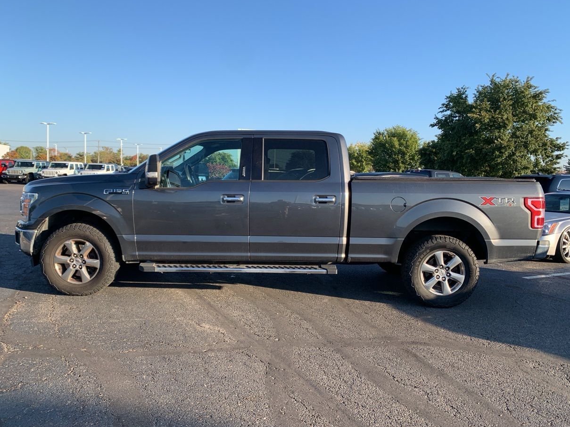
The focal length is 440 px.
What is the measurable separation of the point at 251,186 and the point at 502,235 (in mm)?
3109

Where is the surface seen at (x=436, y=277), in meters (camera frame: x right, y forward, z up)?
(1.86, 5.37, -0.78)

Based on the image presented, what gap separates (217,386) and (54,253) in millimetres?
3047

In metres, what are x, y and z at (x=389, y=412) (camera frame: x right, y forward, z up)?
(0.72, 3.05, -1.38)

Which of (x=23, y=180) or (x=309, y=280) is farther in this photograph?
(x=23, y=180)

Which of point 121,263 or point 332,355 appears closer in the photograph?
point 332,355

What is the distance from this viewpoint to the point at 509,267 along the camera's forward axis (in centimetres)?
798

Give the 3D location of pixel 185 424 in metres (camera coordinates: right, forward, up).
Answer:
(-0.64, 2.80, -1.36)

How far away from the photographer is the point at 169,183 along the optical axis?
5287 millimetres

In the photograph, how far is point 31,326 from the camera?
435 cm

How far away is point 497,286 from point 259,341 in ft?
13.6

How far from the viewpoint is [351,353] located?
399cm

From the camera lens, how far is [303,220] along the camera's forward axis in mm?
5171

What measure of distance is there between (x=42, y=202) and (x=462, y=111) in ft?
85.8

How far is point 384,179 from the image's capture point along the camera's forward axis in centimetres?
533

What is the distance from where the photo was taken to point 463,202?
207 inches

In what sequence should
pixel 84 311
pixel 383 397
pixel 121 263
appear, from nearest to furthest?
pixel 383 397 → pixel 84 311 → pixel 121 263

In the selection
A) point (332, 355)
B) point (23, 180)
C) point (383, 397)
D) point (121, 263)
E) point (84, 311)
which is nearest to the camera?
point (383, 397)

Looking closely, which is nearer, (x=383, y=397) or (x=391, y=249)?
(x=383, y=397)

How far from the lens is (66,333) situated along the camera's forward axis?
4196mm

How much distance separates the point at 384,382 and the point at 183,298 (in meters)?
2.86

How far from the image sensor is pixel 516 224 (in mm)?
5308

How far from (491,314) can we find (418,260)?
3.43 feet
